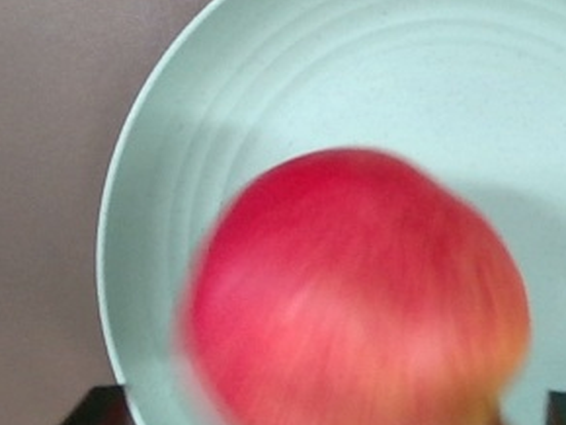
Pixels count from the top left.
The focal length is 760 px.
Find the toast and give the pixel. can't see any toast
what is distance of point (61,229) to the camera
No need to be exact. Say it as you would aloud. twenty-nine centimetres
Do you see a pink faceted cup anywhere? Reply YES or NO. NO
